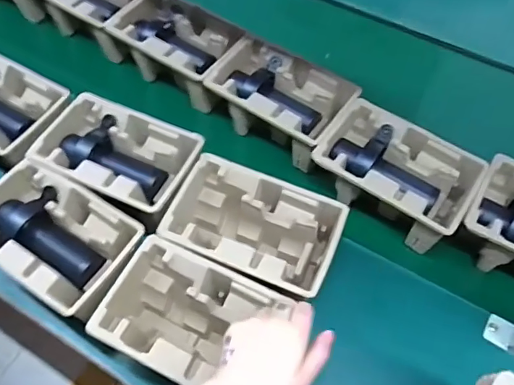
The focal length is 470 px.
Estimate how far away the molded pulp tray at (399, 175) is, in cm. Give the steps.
Opposite edges: (325, 134), (465, 215)
True span ~ 25.0 cm
Apparent span = sqrt((465 - 325)**2 + (215 - 134)**2) = 162 px
Distance = focal length * true span / apparent span = 470 * 25.0 / 162 = 72.5 cm
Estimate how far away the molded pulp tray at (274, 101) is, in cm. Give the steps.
Opposite edges: (218, 64), (327, 127)
True span ~ 21.5 cm
Apparent span = sqrt((327 - 218)**2 + (127 - 64)**2) = 126 px
Distance = focal length * true span / apparent span = 470 * 21.5 / 126 = 80.2 cm
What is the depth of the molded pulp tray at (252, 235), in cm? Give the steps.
Opposite edges: (176, 193), (332, 259)
True span ~ 24.3 cm
Apparent span = sqrt((332 - 176)**2 + (259 - 193)**2) = 169 px
Distance = focal length * true span / apparent span = 470 * 24.3 / 169 = 67.6 cm
